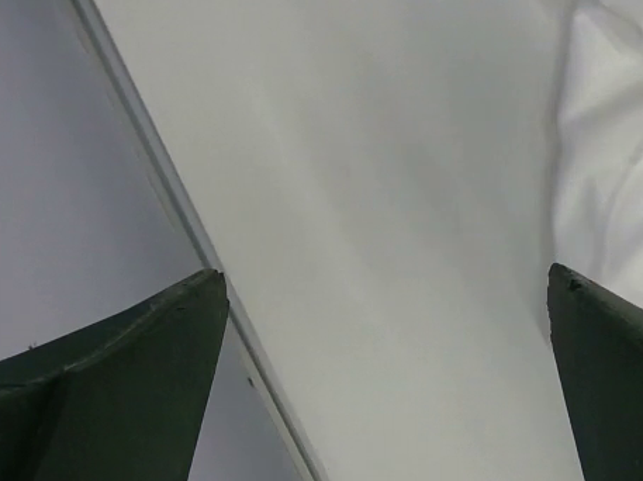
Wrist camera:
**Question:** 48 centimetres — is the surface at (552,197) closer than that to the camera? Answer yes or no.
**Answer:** Yes.

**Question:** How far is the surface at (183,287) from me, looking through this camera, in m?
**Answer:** Around 0.131 metres.

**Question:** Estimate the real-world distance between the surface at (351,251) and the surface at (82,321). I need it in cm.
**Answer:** Around 18.8 centimetres.

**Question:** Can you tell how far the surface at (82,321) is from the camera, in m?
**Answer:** Around 0.393 metres.

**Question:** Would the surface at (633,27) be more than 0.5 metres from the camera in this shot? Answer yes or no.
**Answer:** No.

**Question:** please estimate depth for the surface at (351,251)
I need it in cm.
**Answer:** Around 38.0 centimetres.

